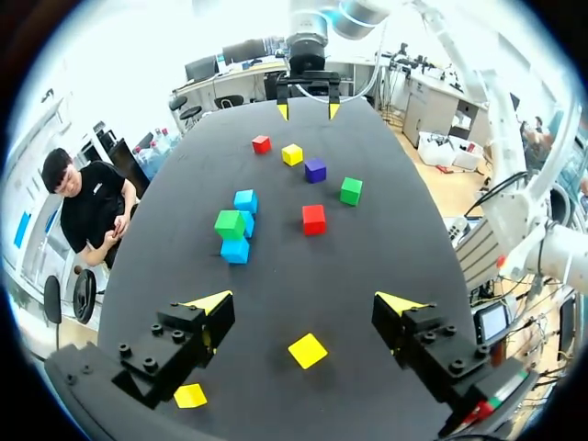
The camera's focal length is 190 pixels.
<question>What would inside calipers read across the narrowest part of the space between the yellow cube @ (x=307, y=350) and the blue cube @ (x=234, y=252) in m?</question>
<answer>0.13</answer>
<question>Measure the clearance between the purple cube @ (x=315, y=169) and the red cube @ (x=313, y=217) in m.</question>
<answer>0.08</answer>
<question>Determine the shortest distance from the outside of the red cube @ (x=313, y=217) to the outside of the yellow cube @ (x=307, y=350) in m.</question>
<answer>0.14</answer>
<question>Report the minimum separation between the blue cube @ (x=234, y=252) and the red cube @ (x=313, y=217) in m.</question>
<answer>0.08</answer>
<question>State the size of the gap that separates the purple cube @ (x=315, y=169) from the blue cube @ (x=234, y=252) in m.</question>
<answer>0.16</answer>
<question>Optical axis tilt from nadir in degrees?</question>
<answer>37</answer>
